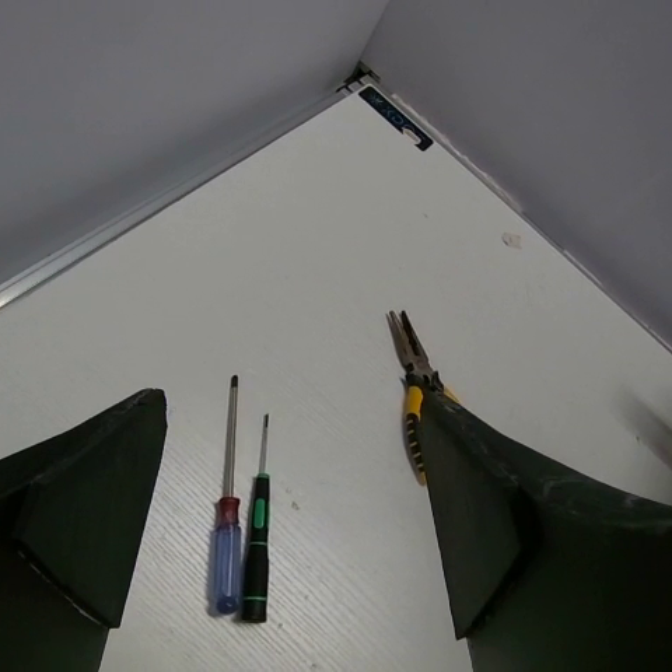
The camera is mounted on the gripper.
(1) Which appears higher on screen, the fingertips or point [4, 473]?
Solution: In the picture, the fingertips appear higher than point [4, 473].
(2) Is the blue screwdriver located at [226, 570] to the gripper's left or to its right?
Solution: Confirmed: left.
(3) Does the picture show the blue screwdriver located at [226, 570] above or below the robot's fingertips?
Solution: The blue screwdriver located at [226, 570] appears below the robot's fingertips in the picture.
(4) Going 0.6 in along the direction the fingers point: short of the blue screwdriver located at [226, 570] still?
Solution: yes
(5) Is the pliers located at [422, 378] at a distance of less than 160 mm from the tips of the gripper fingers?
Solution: no
